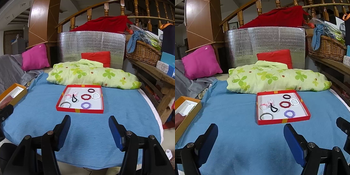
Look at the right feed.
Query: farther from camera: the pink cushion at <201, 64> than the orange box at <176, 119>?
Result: Yes
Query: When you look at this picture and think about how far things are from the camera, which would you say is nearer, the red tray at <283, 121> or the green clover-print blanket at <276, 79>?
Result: The red tray, I think.
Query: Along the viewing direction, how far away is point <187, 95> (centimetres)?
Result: Approximately 65.3 cm.
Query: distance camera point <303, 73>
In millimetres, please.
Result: 714 mm.
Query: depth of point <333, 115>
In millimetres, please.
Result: The camera is 451 mm from point <333, 115>.
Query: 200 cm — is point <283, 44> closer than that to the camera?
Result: Yes
